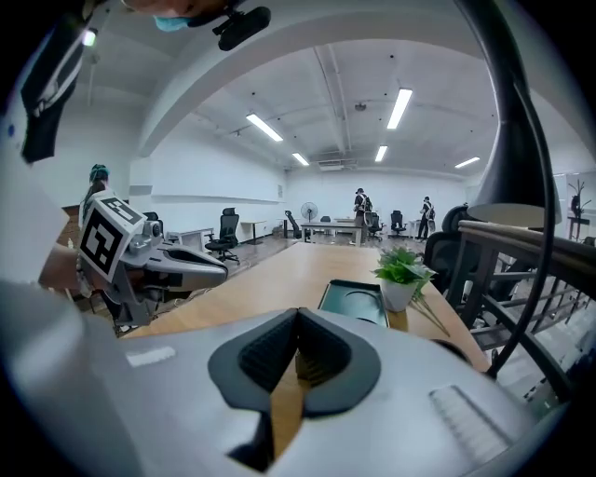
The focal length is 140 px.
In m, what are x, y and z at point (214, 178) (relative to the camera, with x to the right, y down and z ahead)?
(-2.011, -1.454, 2.981)

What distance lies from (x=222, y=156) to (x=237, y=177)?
71.6 cm

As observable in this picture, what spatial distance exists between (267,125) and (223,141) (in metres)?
1.464

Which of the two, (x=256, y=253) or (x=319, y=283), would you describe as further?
(x=256, y=253)

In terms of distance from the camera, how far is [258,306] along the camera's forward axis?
38.5 cm

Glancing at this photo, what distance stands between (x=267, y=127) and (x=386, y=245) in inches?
177.77

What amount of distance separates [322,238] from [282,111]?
4.052m

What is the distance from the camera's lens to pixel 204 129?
7.925ft

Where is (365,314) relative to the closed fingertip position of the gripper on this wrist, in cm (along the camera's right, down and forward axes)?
(14.5, 10.2, 14.2)

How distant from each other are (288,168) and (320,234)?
3.134m

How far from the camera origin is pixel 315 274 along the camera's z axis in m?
0.601

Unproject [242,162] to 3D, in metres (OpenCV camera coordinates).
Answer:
(-1.597, -2.205, 3.658)

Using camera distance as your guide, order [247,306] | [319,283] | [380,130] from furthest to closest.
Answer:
[380,130]
[319,283]
[247,306]

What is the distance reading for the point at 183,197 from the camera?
7.995ft

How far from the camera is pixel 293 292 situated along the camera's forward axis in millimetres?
465

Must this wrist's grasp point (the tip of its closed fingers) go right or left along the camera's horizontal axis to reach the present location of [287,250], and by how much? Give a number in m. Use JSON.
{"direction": "left", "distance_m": 0.064}

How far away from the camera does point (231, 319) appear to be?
0.320 m

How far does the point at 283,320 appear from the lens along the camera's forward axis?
0.290 feet

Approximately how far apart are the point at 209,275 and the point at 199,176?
3.524m

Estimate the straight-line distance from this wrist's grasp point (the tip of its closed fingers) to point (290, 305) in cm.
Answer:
32.2

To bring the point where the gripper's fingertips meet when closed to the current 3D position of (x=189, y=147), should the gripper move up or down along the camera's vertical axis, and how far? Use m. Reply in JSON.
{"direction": "up", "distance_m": 1.984}

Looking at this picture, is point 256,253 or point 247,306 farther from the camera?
point 256,253

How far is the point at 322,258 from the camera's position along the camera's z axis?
79.9 cm

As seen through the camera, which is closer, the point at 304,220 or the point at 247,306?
the point at 247,306

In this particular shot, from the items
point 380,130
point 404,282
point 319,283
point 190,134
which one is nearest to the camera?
point 404,282

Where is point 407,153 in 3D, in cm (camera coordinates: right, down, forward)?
(410.1, -317.2, 397.4)

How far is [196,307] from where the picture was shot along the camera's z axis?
34.1cm
